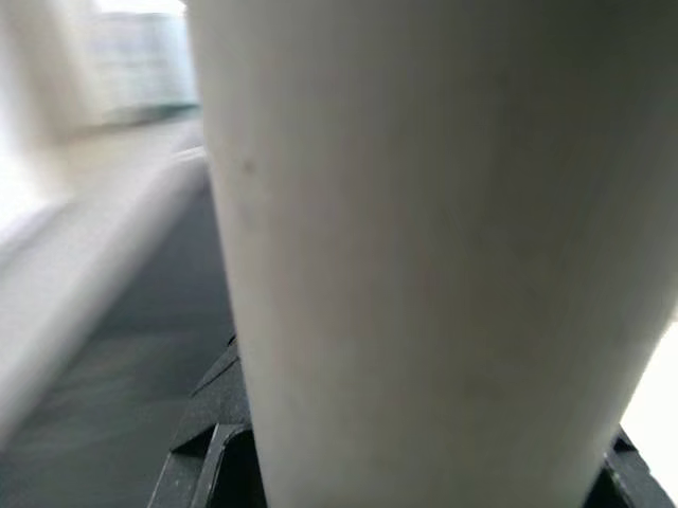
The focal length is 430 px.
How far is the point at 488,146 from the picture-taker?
0.124 feet

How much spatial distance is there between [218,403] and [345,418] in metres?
0.023

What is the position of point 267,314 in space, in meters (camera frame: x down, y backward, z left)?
(0.008, -0.052, 0.009)

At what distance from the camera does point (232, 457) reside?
0.205ft

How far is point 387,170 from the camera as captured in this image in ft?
0.131

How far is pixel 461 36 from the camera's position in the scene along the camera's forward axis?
0.035 m

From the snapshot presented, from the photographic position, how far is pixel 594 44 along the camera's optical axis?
0.112 feet

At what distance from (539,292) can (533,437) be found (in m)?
0.022

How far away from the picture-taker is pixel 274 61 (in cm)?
3.8

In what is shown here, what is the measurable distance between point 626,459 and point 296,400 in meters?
0.048

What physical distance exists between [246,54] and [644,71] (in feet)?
0.111

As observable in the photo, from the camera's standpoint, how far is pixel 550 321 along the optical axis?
0.147 ft

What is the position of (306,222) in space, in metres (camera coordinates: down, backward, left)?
(-0.003, -0.044, 0.004)

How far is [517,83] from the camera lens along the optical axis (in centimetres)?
3.6

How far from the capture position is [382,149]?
0.128ft

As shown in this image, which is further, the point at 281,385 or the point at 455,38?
the point at 281,385

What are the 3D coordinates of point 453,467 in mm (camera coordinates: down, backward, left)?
(28, -56, -15)
